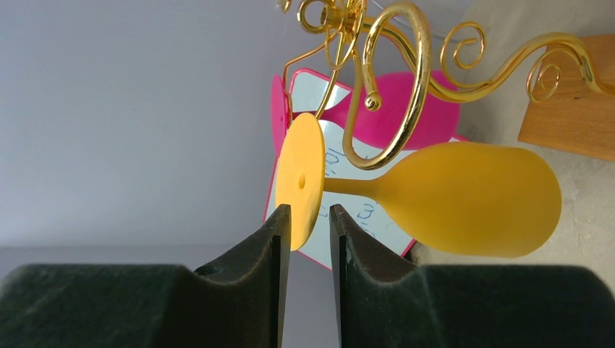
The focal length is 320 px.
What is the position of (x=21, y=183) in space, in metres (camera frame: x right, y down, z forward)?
(-0.588, 0.009, 0.627)

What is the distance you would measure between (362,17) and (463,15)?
0.45 meters

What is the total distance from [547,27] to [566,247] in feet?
0.88

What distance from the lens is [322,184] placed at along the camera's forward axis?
142 millimetres

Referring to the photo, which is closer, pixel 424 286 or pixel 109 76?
pixel 424 286

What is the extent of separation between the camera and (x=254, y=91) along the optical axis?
586 millimetres

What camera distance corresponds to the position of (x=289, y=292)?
2.939ft

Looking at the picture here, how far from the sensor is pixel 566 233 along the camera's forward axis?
0.35m

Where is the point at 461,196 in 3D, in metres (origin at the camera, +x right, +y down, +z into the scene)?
(0.086, 0.010, 0.182)

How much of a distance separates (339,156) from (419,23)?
0.46 meters

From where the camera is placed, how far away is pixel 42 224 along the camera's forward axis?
0.72 m

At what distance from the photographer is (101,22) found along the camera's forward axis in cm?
44.9

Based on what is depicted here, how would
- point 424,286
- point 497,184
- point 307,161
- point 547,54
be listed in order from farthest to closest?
point 547,54 → point 497,184 → point 307,161 → point 424,286

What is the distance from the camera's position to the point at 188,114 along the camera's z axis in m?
0.59

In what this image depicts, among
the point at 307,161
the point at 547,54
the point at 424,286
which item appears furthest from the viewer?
the point at 547,54

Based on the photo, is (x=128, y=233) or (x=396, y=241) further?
(x=128, y=233)

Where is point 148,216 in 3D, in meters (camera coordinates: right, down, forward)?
(-0.412, 0.093, 0.781)

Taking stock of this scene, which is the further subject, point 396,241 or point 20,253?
point 20,253

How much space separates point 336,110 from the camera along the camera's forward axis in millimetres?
298

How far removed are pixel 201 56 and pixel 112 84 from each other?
0.512ft

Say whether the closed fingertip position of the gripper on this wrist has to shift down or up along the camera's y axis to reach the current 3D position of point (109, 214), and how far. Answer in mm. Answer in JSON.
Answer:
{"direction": "down", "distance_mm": 70}

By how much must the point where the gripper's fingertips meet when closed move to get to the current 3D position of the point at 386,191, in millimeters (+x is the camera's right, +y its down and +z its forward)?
(45, -8, 38)

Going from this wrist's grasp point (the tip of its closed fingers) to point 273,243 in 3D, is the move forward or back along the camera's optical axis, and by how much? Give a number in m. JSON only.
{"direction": "back", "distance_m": 0.052}

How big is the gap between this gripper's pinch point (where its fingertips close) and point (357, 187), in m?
0.04

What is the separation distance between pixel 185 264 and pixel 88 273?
0.93 metres

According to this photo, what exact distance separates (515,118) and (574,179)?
4.34 inches

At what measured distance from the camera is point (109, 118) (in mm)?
562
